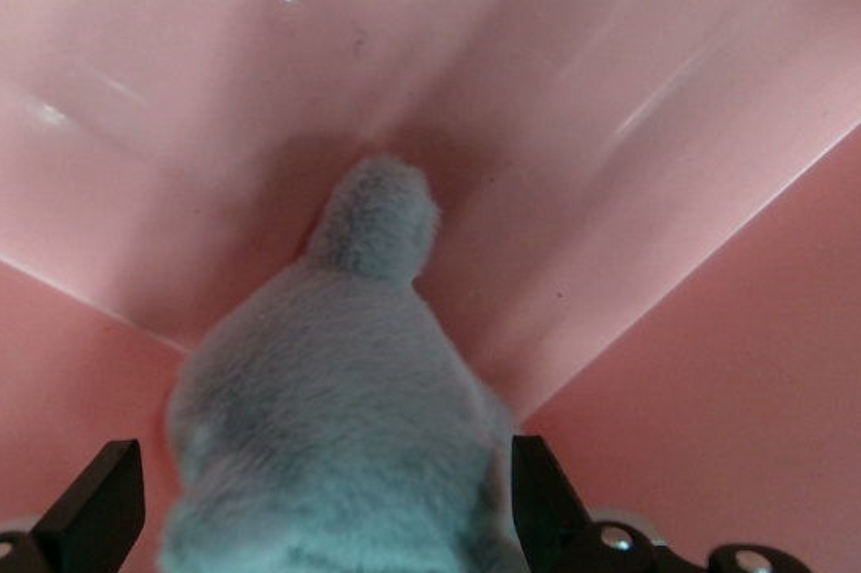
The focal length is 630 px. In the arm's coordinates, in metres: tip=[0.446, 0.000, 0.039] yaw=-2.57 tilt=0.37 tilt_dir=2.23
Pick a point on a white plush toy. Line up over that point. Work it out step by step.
White plush toy: at (341, 444)
Going straight down, the gripper lands at: (329, 333)
Offset right in the picture ≈ 0.004 m
Offset up in the picture ≈ 0.028 m (measured in the arm's xy plane; from this camera angle, the point appears below the landing spot)
Picture right, in the arm's axes = (cos(yaw), sin(yaw)) = (cos(-2.57), sin(-2.57)) = (-0.841, -0.541)
Picture up, in the arm's axes = (-sin(yaw), cos(yaw)) = (0.541, -0.841)
Move = offset right × picture right + offset up × picture up = 0.004 × (-0.841, -0.541) + 0.028 × (0.541, -0.841) = (0.012, -0.026) m
Goal = tip + move = (0.446, 0.000) + (0.012, -0.026) = (0.458, -0.026) m
Distance to move = √(0.012² + (-0.026)²) = 0.029 m
Lined up before the move (within 0.02 m)? 0.029 ≥ 0.02, so no
